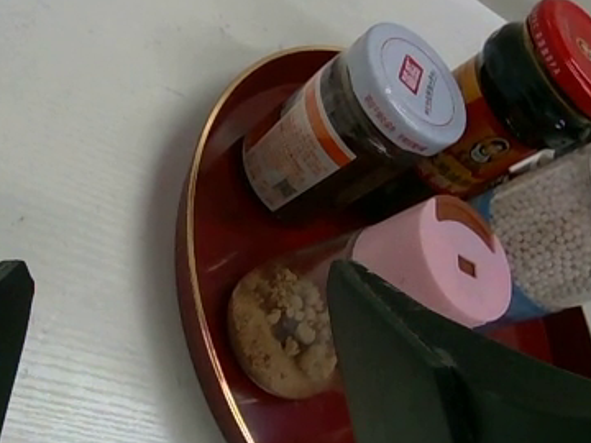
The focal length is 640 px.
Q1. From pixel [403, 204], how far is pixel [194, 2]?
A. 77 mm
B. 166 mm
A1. B

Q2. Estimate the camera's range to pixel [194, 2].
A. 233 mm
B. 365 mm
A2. B

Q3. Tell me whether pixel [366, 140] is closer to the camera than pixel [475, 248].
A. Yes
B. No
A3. B

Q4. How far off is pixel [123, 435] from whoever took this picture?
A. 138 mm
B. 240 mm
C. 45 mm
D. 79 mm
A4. B

